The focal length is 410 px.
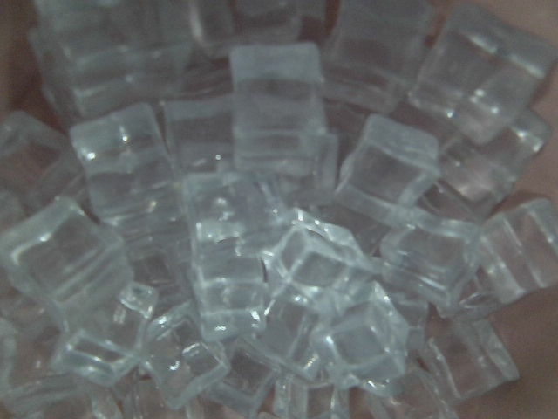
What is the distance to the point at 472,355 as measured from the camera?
15.9cm

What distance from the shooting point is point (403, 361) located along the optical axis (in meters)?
0.130

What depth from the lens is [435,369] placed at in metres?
0.165

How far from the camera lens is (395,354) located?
0.420ft
